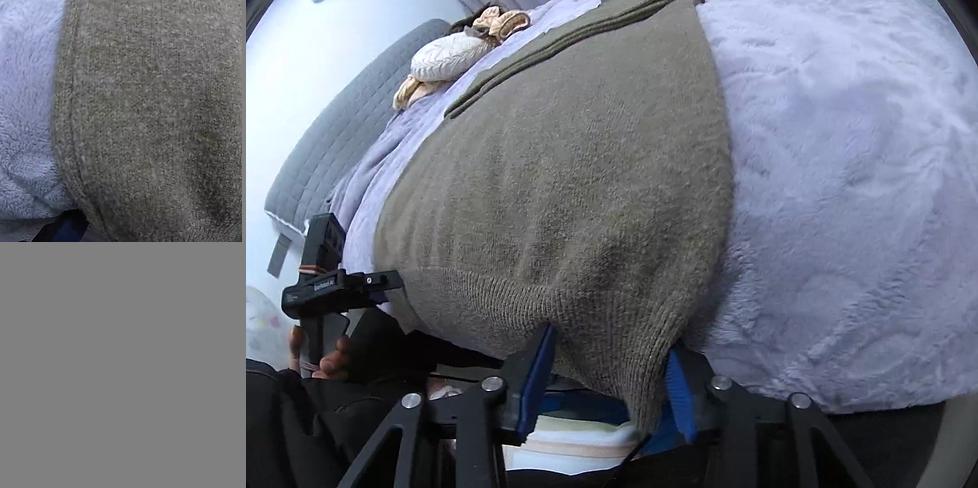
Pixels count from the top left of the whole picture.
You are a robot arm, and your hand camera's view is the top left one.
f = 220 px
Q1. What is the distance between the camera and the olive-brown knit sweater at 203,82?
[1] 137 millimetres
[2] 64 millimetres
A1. [2] 64 millimetres

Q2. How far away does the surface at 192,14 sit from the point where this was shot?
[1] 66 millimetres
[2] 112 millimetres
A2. [1] 66 millimetres

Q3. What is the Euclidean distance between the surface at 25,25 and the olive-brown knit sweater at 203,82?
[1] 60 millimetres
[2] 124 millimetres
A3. [1] 60 millimetres

